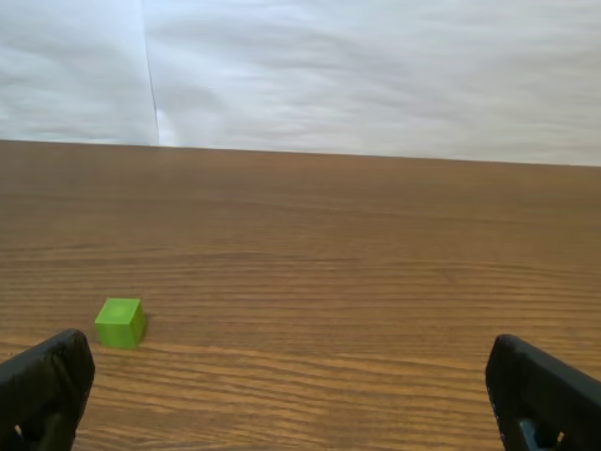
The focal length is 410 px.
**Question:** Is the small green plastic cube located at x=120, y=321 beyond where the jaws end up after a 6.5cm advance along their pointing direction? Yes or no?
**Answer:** yes

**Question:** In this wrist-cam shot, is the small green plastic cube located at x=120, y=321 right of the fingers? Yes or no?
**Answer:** no

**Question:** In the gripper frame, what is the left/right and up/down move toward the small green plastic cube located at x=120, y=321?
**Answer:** 12.5cm left / 12.6cm down

